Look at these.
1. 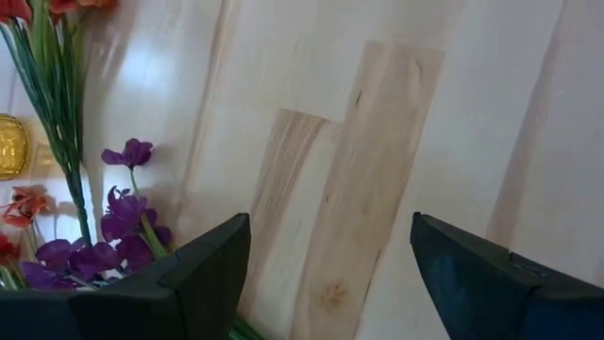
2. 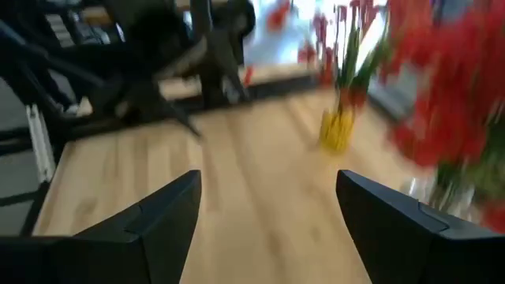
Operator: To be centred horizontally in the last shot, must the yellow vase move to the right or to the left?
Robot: Left
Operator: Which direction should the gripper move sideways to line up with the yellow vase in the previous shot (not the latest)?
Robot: Left
